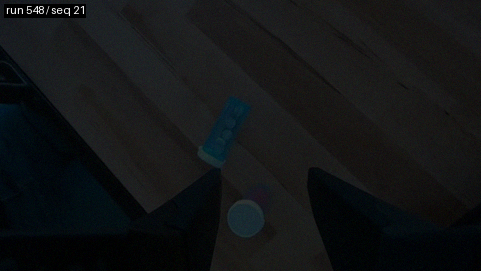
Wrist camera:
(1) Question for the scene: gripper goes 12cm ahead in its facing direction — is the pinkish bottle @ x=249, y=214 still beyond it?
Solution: no
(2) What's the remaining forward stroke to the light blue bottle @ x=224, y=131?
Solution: 12.5cm
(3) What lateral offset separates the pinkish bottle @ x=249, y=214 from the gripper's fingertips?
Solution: left by 0.8cm
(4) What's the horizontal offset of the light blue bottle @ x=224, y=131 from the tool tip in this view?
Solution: left by 3.1cm
